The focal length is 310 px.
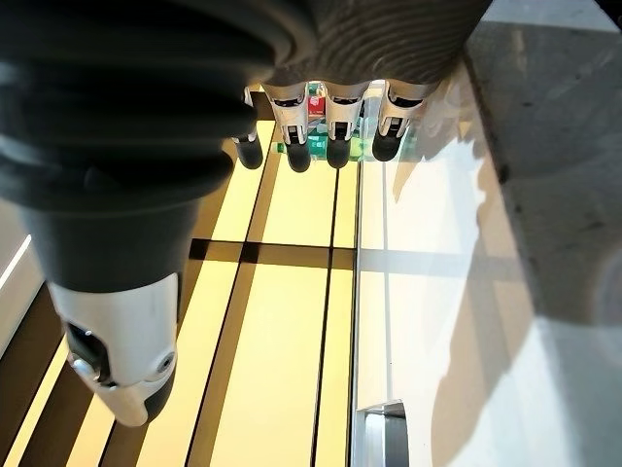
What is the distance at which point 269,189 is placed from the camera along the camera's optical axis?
2.868 ft

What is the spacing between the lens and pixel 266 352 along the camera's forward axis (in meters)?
0.71

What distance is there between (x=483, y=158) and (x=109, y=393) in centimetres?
10.2

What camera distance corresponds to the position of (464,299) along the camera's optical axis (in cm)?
7.6

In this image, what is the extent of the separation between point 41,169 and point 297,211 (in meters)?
0.79

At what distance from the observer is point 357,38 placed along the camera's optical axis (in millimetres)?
75

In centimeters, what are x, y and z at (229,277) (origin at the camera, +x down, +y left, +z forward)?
(7.4, 17.7, 80.1)

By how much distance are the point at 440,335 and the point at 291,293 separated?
0.69 meters

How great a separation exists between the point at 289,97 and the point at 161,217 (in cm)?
8.4

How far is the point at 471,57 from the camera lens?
80mm

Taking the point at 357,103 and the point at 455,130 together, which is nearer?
the point at 455,130

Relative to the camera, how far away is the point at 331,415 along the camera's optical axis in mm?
632

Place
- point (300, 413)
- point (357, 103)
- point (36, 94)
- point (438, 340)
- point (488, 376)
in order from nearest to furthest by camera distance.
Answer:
point (36, 94), point (488, 376), point (438, 340), point (357, 103), point (300, 413)

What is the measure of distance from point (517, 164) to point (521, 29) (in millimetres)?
43

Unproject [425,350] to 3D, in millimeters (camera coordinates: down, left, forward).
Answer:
(35, -44, 106)

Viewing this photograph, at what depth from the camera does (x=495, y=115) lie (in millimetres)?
71

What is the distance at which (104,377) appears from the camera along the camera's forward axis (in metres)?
0.07

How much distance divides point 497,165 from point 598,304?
0.03 meters

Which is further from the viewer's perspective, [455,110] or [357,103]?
[357,103]

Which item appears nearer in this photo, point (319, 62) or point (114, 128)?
point (114, 128)

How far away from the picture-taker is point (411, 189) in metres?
0.14

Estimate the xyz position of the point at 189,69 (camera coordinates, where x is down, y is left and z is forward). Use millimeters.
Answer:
(-29, 18, 50)

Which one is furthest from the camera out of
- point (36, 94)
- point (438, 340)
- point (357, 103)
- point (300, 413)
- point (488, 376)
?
point (300, 413)
